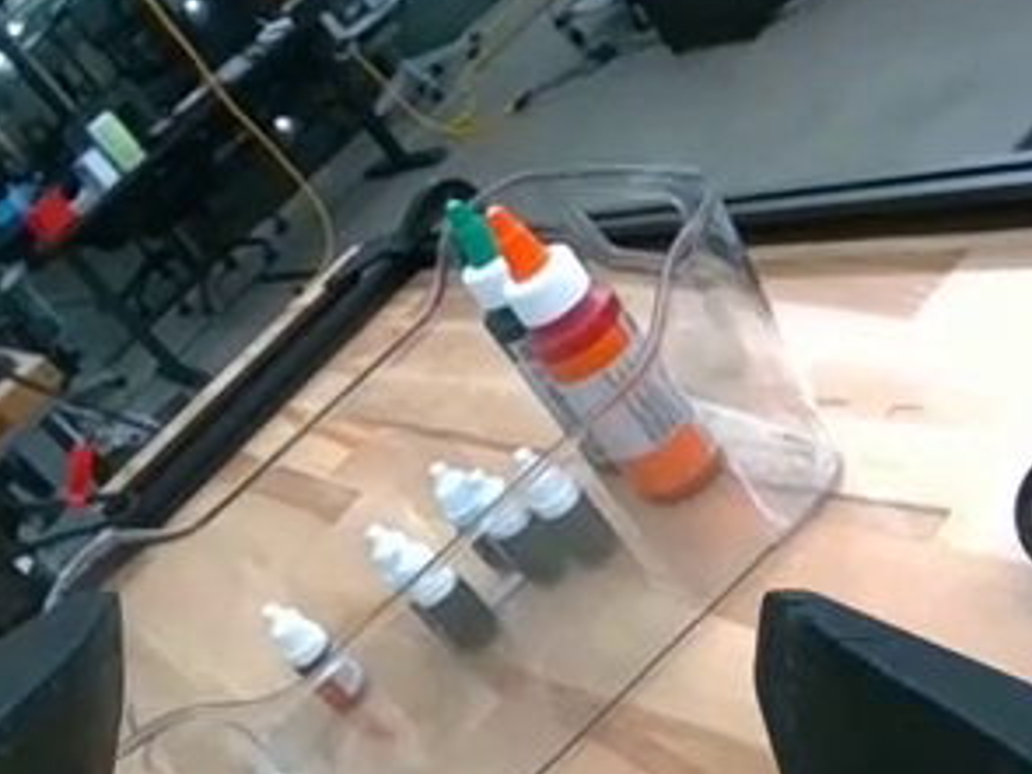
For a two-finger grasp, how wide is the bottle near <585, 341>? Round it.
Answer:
3 cm
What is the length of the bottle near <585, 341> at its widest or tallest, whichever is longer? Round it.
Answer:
12 cm
